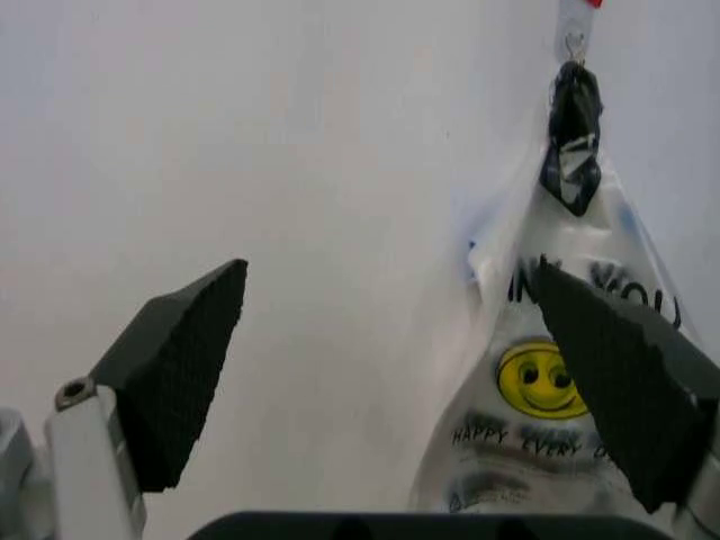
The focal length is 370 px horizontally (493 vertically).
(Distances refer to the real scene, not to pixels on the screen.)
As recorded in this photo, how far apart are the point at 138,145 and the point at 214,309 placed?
315mm

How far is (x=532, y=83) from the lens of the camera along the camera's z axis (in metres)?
0.39

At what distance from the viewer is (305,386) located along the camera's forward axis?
40.5 centimetres

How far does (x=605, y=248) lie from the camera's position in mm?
396

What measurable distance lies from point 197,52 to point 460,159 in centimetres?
27.5

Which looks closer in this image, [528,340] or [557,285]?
[557,285]

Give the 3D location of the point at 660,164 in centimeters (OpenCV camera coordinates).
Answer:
(35.4, -9.6, 42.4)

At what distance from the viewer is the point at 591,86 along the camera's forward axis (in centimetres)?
38.3

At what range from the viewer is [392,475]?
0.43 m

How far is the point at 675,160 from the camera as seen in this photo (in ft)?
1.40

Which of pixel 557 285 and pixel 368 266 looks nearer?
pixel 557 285

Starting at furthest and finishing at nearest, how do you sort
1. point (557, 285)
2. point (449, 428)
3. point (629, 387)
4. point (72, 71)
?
point (449, 428), point (72, 71), point (557, 285), point (629, 387)

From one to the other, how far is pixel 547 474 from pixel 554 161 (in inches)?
10.54

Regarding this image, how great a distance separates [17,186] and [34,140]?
3.7 centimetres

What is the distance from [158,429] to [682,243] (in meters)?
0.57

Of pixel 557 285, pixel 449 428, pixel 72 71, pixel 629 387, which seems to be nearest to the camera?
pixel 629 387

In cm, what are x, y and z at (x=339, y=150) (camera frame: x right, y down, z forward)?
(-1.9, -9.5, 37.4)

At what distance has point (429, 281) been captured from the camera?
40.7 centimetres

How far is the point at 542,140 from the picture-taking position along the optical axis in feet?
1.29

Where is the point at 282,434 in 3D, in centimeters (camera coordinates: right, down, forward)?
(-8.4, 13.5, 40.9)

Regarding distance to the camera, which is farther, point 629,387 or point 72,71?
point 72,71

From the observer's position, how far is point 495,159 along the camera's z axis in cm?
39.7

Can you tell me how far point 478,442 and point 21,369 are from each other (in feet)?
1.61
